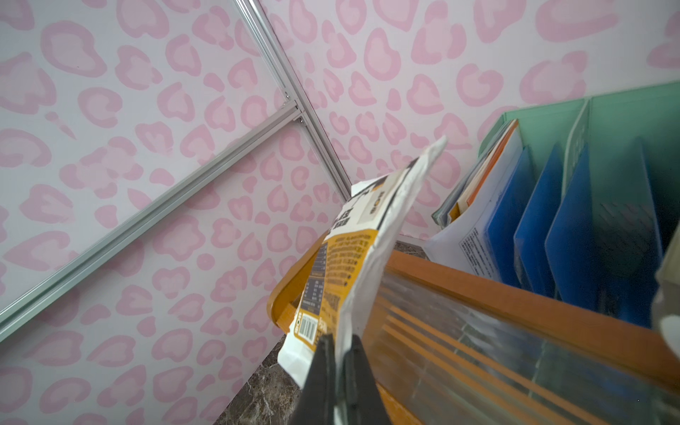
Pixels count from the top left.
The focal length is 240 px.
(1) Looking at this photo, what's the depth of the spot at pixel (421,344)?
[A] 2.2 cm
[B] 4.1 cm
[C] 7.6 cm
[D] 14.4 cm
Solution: D
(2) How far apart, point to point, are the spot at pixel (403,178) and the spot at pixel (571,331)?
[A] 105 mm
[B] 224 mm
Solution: A
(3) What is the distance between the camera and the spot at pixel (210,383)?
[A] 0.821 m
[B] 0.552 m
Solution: B
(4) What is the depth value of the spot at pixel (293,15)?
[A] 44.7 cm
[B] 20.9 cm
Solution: A
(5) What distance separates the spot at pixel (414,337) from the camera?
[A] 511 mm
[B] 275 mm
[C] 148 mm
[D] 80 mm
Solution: C
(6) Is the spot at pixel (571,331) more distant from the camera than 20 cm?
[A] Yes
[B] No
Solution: B
